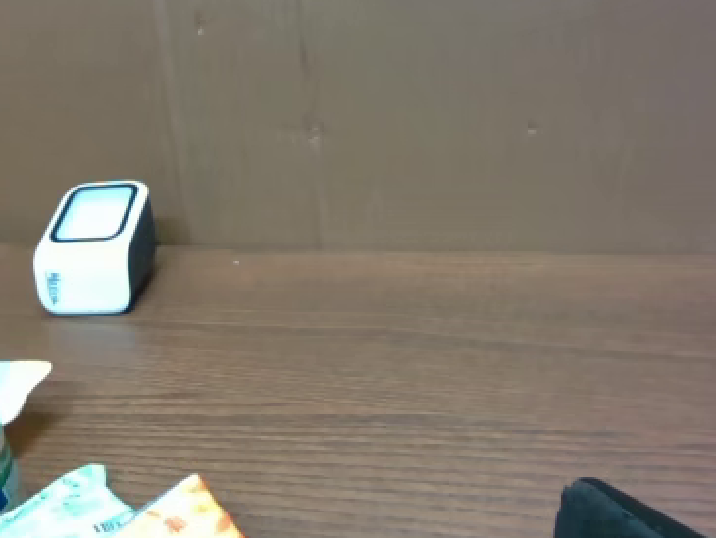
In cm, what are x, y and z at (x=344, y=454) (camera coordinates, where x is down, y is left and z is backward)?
(10.9, 0.9, -37.7)

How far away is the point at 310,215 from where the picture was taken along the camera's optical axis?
0.647 meters

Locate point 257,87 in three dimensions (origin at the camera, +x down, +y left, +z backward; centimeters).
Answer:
(-17.2, 9.6, -59.8)

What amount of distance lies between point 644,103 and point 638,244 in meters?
0.123

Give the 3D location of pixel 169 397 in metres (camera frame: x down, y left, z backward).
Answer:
(0.090, 0.132, -0.431)

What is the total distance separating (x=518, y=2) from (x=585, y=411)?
1.054 ft

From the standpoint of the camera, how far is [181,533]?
10.80 inches

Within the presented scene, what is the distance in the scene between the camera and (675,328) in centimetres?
49.0

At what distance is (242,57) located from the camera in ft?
1.932

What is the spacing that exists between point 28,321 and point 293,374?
10.59 inches

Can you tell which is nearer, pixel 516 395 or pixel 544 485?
pixel 544 485

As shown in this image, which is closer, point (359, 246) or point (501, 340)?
point (501, 340)

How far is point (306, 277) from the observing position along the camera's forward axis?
1.961ft

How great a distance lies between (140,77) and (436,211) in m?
0.322

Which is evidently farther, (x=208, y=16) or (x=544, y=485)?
(x=208, y=16)

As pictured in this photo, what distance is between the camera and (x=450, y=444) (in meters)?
0.385

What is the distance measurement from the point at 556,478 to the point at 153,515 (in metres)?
0.213

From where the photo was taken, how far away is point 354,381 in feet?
1.454

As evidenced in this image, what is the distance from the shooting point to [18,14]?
0.612 m

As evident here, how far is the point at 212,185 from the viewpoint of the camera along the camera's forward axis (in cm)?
65.5

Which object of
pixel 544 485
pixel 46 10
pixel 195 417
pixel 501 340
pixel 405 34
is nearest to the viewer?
pixel 544 485

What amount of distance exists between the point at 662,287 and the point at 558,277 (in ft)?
0.250

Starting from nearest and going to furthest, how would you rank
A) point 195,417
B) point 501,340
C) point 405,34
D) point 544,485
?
1. point 544,485
2. point 195,417
3. point 501,340
4. point 405,34
